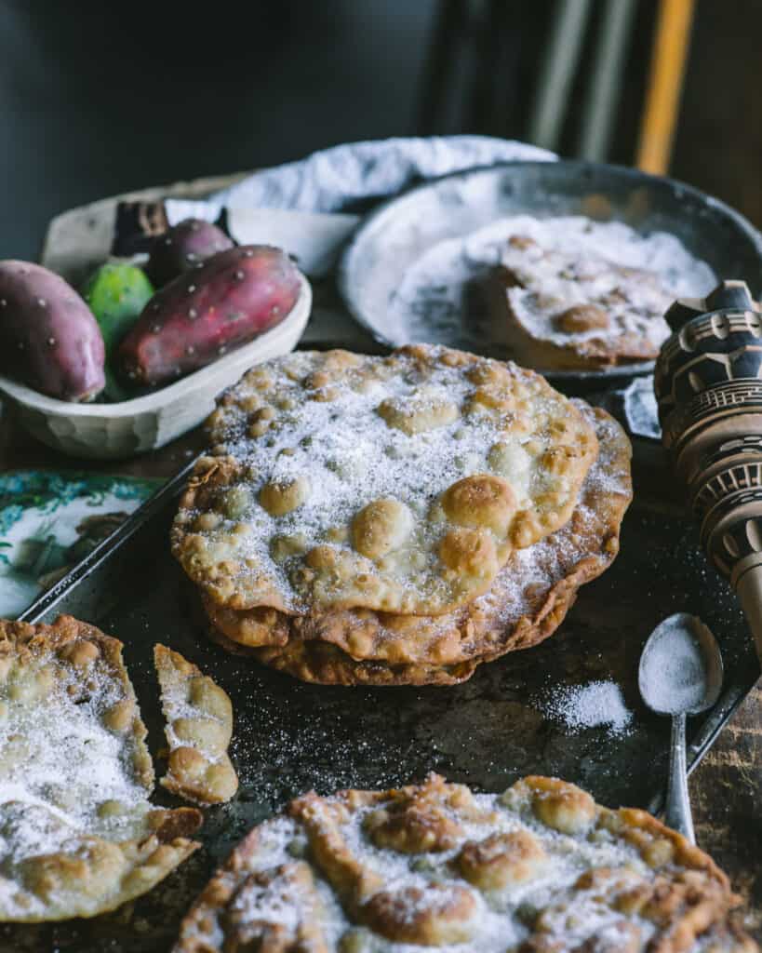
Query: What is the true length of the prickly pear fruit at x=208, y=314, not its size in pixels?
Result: Maybe 9.1 cm.
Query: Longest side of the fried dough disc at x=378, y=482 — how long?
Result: About 16.5 cm.
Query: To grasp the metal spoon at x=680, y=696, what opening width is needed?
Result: Around 2.9 cm, I'd say.
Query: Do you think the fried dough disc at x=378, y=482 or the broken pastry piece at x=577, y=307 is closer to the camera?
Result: Should be the fried dough disc.
